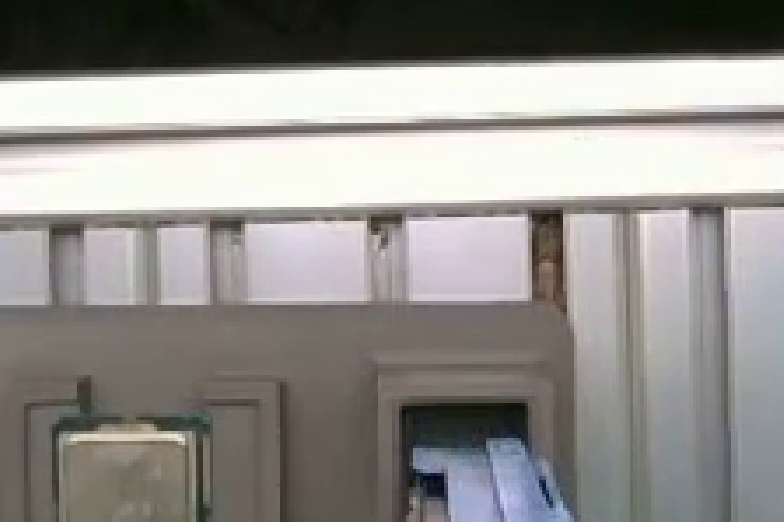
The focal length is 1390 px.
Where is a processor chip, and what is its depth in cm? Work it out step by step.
Pixel: (131, 478)
Opposite edges: (61, 495), (204, 495)
Size in pixels = 204 - 61 = 143 px
True size ~ 3.4 cm
Depth = focal length * true size / size in pixels = 1390 * 3.4 / 143 = 33.0 cm
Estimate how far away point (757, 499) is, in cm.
34.6
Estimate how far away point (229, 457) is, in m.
0.327
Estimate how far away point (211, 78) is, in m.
0.343
